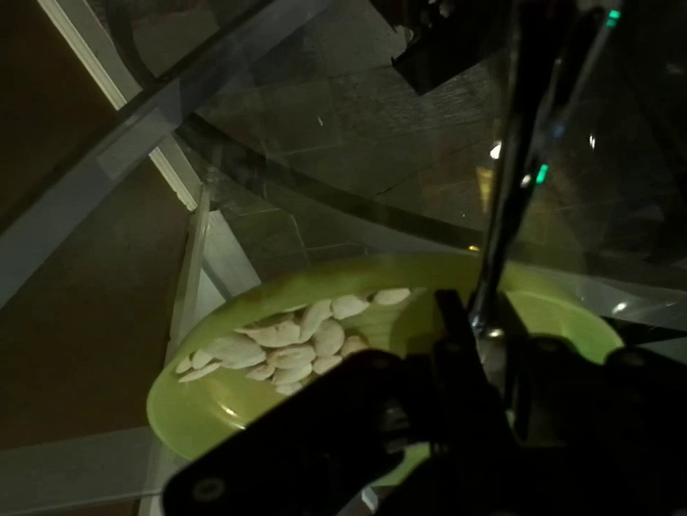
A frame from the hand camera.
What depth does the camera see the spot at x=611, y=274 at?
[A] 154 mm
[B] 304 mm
B
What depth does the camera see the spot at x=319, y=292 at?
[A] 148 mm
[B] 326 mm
A
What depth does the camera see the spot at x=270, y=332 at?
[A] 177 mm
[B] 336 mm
A
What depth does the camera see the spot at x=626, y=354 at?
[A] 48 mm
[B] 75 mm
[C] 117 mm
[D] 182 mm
C
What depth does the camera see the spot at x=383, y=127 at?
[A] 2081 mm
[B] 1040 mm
B
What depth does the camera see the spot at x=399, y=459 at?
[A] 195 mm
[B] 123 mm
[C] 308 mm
B
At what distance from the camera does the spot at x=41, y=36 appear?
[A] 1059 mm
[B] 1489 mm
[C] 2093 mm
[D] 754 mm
D
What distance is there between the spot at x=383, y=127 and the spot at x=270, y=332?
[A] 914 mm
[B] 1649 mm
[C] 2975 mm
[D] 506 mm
A
